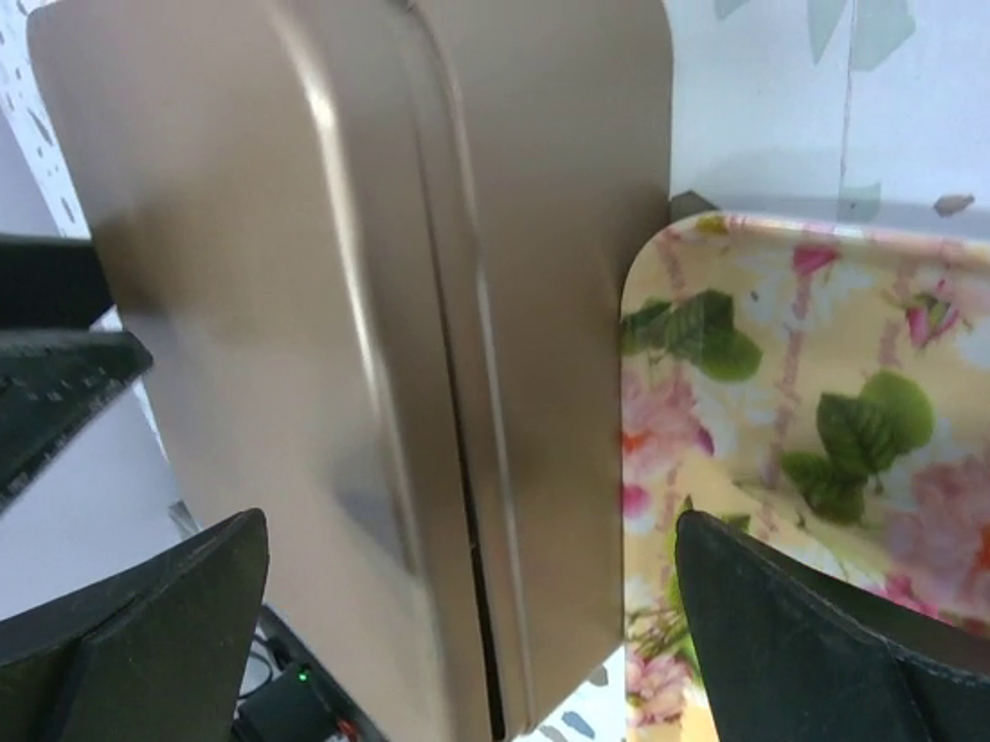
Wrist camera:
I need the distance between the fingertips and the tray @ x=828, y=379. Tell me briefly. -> About 7.5 cm straight-line.
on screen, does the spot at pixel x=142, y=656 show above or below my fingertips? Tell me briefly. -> The spot at pixel x=142, y=656 appears below the fingertips in the image.
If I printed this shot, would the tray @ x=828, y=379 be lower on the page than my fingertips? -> No.
